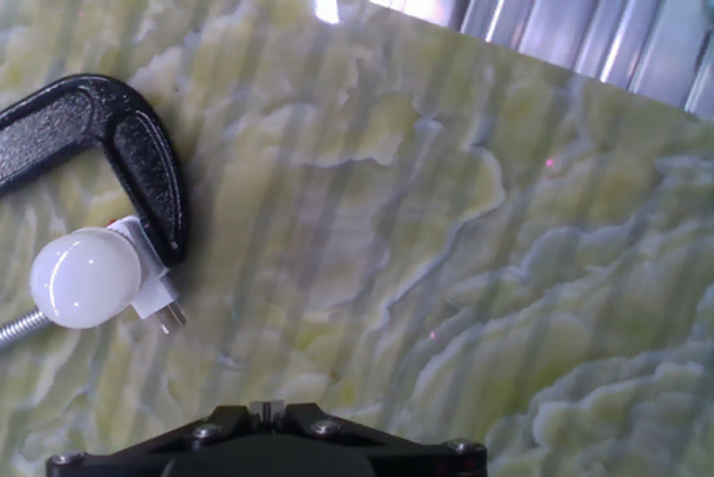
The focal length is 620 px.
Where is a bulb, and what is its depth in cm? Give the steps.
Pixel: (87, 275)
Opposite edges: (35, 303), (136, 252)
Apparent size = √((136 - 35)² + (303 - 252)²) = 113 px
Physical size ≈ 5.5 cm
Distance from the camera = focal length · physical size / apparent size = 620 · 5.5 / 113 = 30.2 cm
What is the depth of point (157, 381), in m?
0.422
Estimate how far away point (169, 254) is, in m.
0.392
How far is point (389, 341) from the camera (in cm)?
41.8
